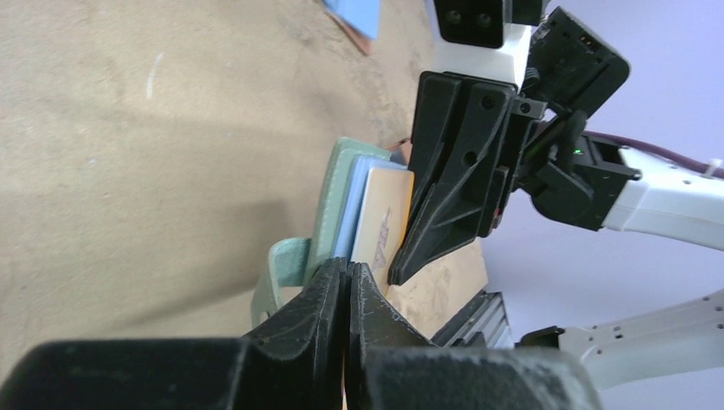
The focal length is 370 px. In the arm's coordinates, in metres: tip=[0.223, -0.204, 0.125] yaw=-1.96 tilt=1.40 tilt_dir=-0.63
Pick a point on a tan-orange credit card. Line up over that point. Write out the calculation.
Tan-orange credit card: pixel (388, 191)
Going straight down, the gripper lands at: (183, 300)
Gap right in the picture ≈ 0.019 m
Gap up in the picture ≈ 0.040 m
Picture right, in the arm's axes = (cos(yaw), sin(yaw)) = (cos(-1.96), sin(-1.96)) = (-0.379, -0.925)
Picture up, in the arm's axes = (-sin(yaw), cos(yaw)) = (0.925, -0.379)
Move = gap right × picture right + gap up × picture up = 0.019 × (-0.379, -0.925) + 0.040 × (0.925, -0.379) = (0.030, -0.033) m
New position = tip + move = (0.223, -0.204) + (0.030, -0.033) = (0.253, -0.237) m
Distance to move = √(0.030² + (-0.033)²) = 0.045 m
Lined up before moving (within 0.02 m)? 0.045 ≥ 0.02, so no
